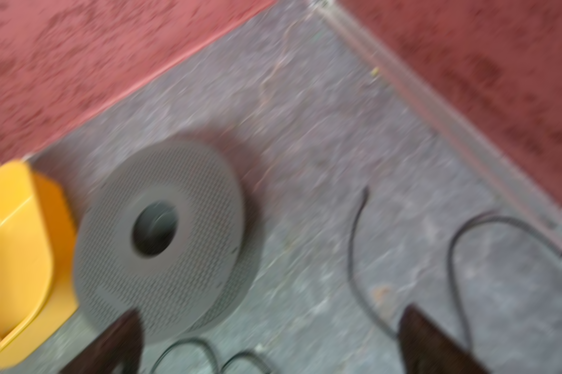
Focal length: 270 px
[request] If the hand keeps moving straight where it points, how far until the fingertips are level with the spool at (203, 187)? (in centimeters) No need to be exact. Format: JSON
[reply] {"result_cm": 18}
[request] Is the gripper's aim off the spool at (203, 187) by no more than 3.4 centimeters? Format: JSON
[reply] {"result": false}
